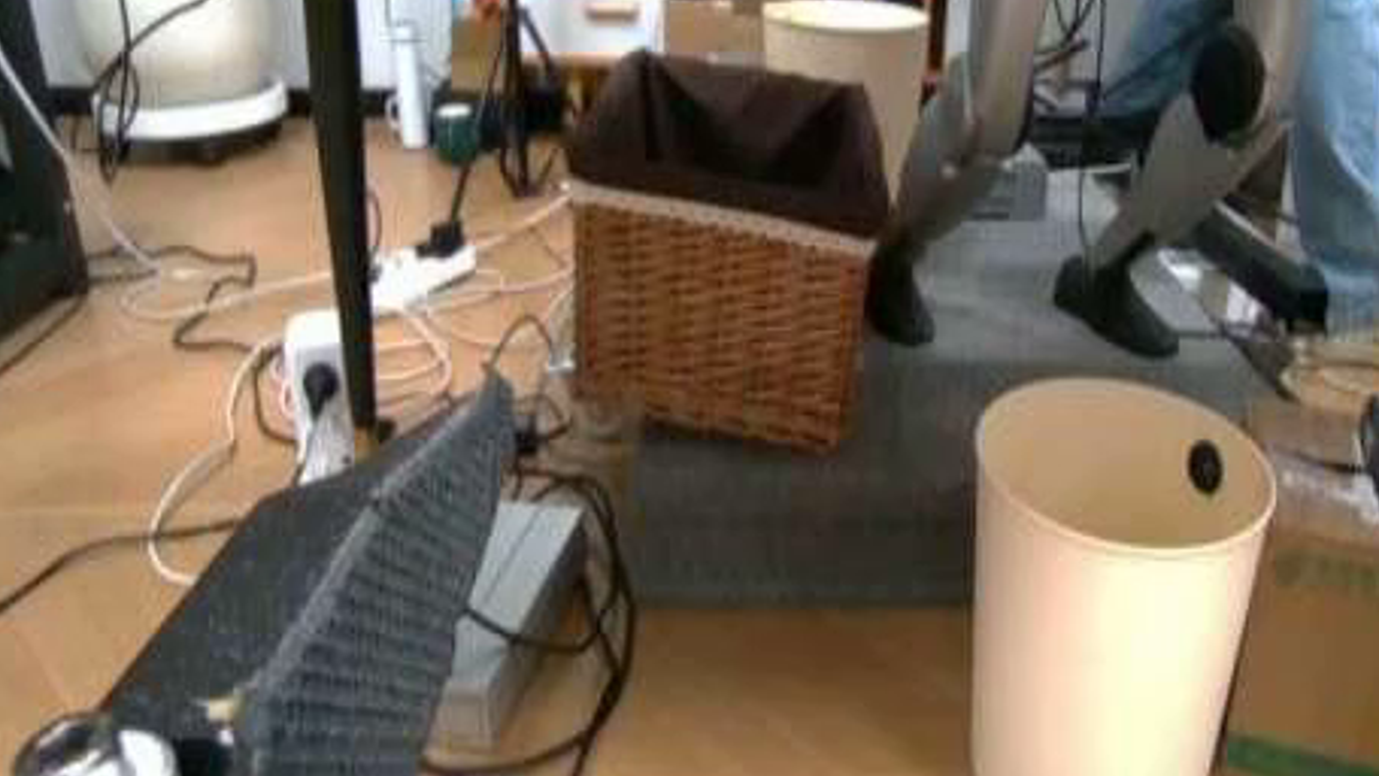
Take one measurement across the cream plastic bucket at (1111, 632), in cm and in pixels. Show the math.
Physical size ≈ 19.4 cm
Edge pixels: (977, 630), (1241, 634)
Apparent size = √((1241 − 977)² + (634 − 630)²) = 264 px
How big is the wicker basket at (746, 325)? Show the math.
Physical size ≈ 29.5 cm
Edge pixels: (576, 294), (859, 346)
Apparent size = √((859 − 576)² + (346 − 294)²) = 288 px
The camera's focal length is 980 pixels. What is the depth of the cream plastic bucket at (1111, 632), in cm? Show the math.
Distance = focal length × physical size ÷ apparent size = 980 × 19.4 ÷ 264 = 72.0 cm
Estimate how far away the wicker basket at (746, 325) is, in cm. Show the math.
Distance = focal length × physical size ÷ apparent size = 980 × 29.5 ÷ 288 = 100.4 cm
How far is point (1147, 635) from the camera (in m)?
0.684
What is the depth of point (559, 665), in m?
0.968
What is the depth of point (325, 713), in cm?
8.0
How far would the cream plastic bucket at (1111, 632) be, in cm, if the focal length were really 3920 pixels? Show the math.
Distance = focal length × physical size ÷ apparent size = 3920 × 19.4 ÷ 264 = 288.1 cm
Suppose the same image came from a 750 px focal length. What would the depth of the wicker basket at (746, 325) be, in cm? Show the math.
Distance = focal length × physical size ÷ apparent size = 750 × 29.5 ÷ 288 = 76.8 cm
